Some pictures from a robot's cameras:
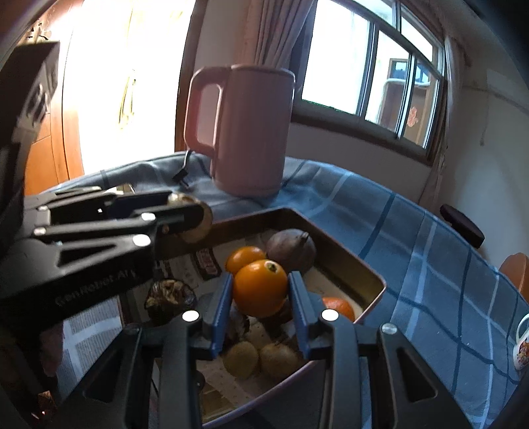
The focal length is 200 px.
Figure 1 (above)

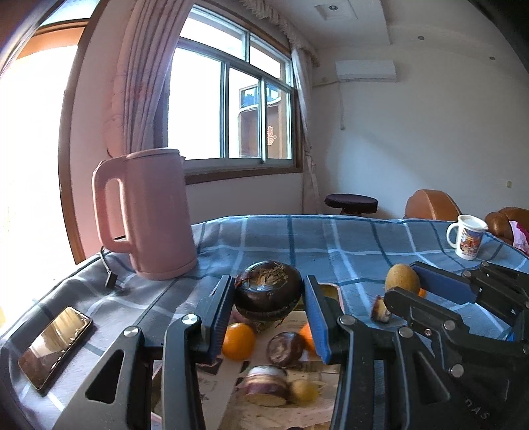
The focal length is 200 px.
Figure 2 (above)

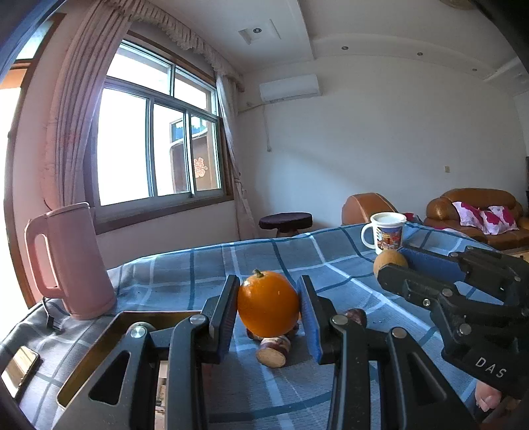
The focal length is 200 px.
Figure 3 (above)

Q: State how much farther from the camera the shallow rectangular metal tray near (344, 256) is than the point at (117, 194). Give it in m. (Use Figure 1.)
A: ~0.067 metres.
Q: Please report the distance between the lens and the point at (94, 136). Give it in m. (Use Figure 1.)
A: ~1.214 metres.
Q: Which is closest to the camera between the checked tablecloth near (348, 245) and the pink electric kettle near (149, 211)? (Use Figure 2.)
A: The pink electric kettle.
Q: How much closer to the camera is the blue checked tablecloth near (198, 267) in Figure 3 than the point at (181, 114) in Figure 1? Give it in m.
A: 0.408 metres.
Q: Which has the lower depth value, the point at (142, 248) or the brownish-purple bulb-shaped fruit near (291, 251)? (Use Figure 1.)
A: The point at (142, 248).
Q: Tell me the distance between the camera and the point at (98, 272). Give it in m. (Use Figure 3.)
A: ~0.307 metres.
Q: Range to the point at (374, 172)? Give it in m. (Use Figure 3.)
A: ~2.257 metres.
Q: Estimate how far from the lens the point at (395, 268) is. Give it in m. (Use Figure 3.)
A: ~0.102 metres.
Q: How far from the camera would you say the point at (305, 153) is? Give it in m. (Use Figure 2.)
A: ~2.407 metres.
